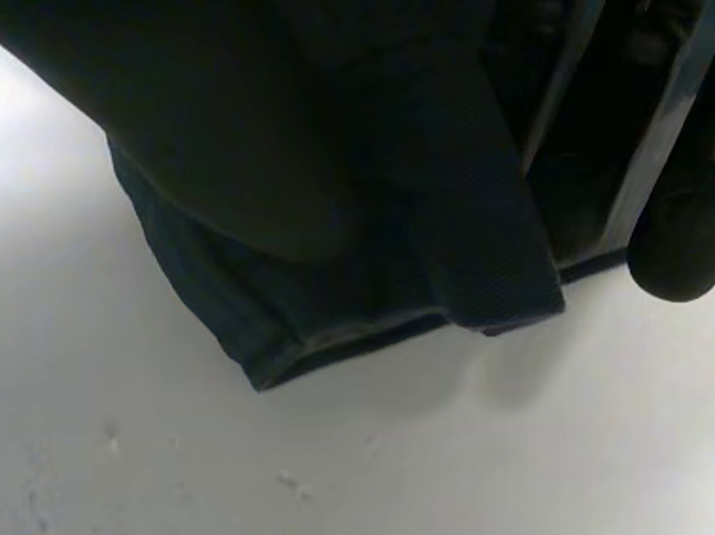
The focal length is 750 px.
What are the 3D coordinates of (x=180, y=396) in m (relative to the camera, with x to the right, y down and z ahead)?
(-0.038, 0.028, 0.166)

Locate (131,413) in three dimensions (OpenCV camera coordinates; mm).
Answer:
(-47, 31, 163)

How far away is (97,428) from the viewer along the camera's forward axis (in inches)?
6.37

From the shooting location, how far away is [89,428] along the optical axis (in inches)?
6.37

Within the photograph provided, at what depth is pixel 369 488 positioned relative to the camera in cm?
16.4

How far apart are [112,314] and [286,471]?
51mm

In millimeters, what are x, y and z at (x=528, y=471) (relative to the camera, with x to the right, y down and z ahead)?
(40, 48, 170)

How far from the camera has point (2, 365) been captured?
16.4 cm

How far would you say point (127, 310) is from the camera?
17.0 centimetres

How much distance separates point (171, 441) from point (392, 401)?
48mm

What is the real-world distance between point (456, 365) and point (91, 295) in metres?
0.083

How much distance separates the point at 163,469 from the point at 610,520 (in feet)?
0.333

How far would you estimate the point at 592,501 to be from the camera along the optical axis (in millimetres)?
170

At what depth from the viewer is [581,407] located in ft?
0.579

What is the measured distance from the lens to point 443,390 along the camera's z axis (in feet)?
0.565

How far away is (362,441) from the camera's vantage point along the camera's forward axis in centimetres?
16.6
